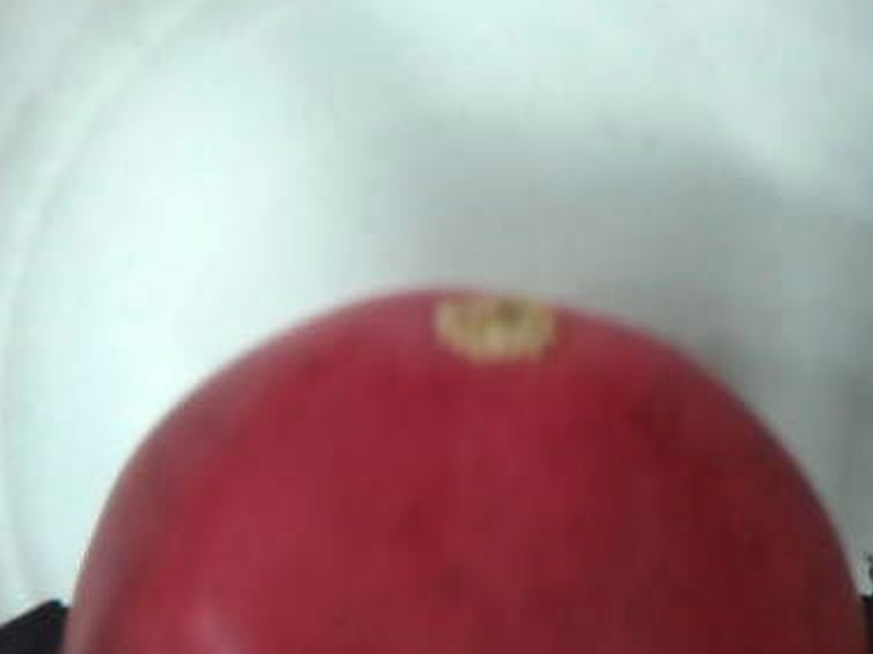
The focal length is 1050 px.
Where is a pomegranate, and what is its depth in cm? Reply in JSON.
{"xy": [470, 620], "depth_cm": 7.7}
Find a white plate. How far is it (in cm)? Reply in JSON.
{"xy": [169, 103], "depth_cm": 14.2}
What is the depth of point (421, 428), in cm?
8.4
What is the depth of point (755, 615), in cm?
8.4
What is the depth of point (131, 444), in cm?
15.2
